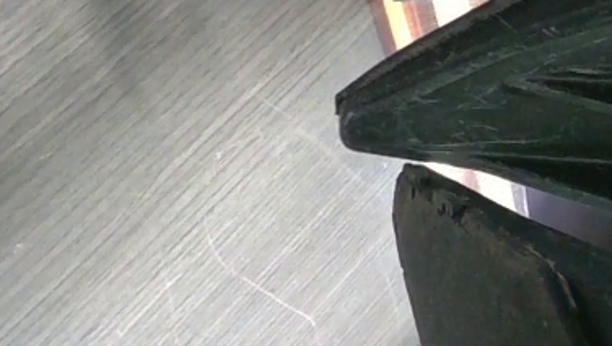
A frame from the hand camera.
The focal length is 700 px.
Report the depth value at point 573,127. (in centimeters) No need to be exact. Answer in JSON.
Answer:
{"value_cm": 14}
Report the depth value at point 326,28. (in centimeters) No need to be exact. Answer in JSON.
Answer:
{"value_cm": 21}
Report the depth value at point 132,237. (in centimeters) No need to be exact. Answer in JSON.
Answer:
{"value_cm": 19}
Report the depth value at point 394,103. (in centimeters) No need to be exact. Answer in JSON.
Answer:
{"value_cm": 14}
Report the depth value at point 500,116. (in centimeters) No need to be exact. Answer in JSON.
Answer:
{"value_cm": 14}
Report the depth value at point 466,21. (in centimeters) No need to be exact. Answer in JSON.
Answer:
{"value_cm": 13}
